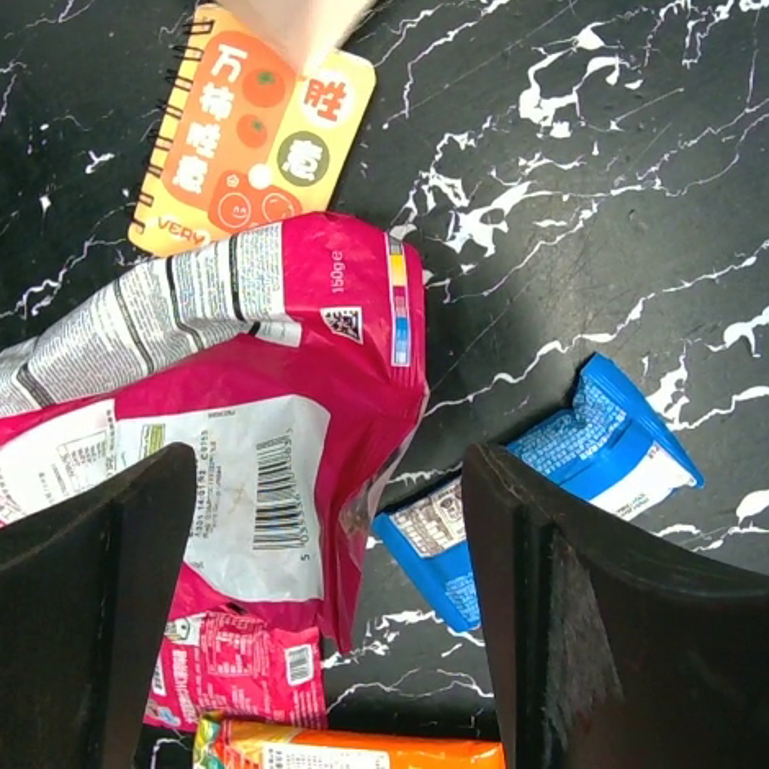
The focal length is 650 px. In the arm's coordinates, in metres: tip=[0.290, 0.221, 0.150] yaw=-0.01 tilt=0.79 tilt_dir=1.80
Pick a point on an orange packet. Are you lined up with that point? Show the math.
Orange packet: pixel (226, 743)
Where the gripper would land if it went straight down: (383, 407)
Offset right in the picture ≈ -0.082 m
Offset up in the picture ≈ -0.173 m
Picture right, in the arm's axes = (cos(yaw), sin(yaw)) = (cos(-0.01), sin(-0.01)) = (1.000, -0.010)
Picture up, in the arm's axes = (-sin(yaw), cos(yaw)) = (0.010, 1.000)
Move = offset right × picture right + offset up × picture up = -0.082 × (1.000, -0.010) + (-0.173) × (0.010, 1.000) = (-0.084, -0.172) m
Goal = tip + move = (0.290, 0.221) + (-0.084, -0.172) = (0.206, 0.049) m
Length of the move = √((-0.084)² + (-0.172)²) = 0.191 m
Lined up (within 0.02 m)? 0.191 ≥ 0.02, so no
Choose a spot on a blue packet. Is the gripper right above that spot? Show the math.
Blue packet: pixel (609, 450)
Where the gripper would land if it went straight down: (383, 407)
Offset right in the picture ≈ 0.080 m
Offset up in the picture ≈ -0.020 m
Picture right, in the arm's axes = (cos(yaw), sin(yaw)) = (cos(-0.01), sin(-0.01)) = (1.000, -0.010)
Picture up, in the arm's axes = (-sin(yaw), cos(yaw)) = (0.010, 1.000)
Move = offset right × picture right + offset up × picture up = 0.080 × (1.000, -0.010) + (-0.020) × (0.010, 1.000) = (0.080, -0.021) m
Goal = tip + move = (0.290, 0.221) + (0.080, -0.021) = (0.370, 0.200) m
Length of the move = √(0.080² + (-0.021)²) = 0.083 m
Lined up (within 0.02 m)? 0.083 ≥ 0.02, so no
